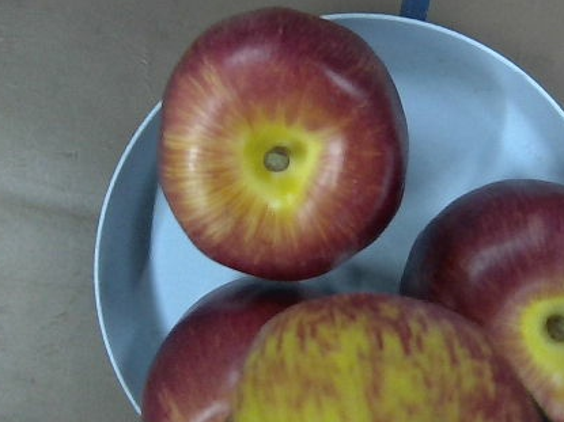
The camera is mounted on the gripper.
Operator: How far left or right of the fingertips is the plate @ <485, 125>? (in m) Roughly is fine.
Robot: Right by 0.04 m.
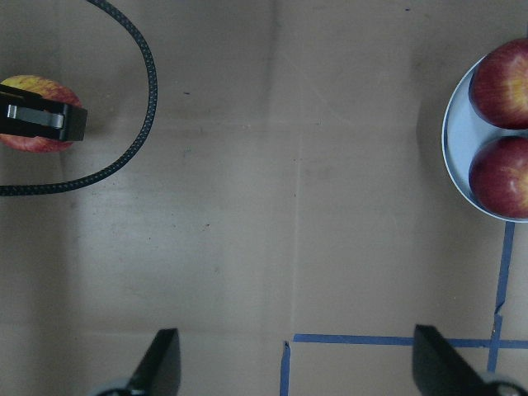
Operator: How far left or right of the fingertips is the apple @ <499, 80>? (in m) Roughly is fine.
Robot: Right by 0.19 m.
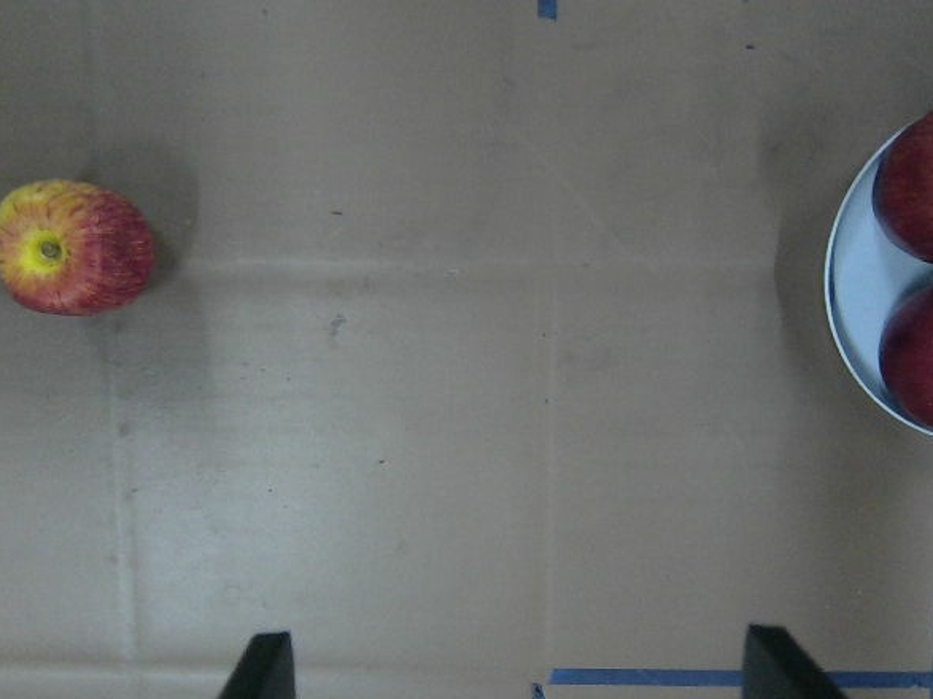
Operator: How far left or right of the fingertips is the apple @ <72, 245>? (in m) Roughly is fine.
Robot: Left by 0.20 m.
